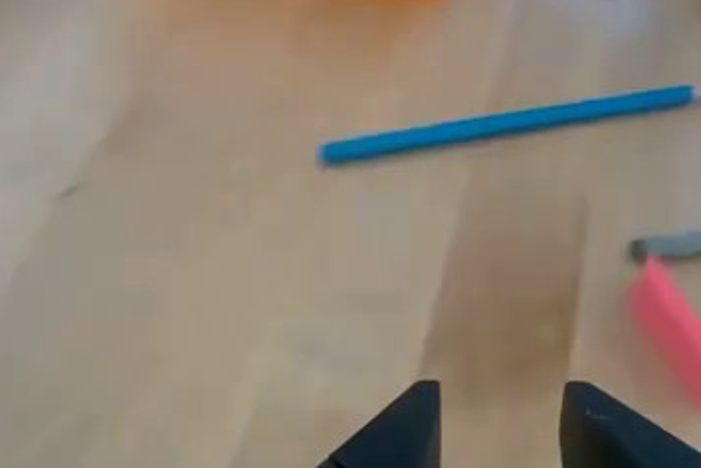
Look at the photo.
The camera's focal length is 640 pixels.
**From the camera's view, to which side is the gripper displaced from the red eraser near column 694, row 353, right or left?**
left

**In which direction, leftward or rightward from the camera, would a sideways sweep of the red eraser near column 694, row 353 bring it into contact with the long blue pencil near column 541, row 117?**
leftward

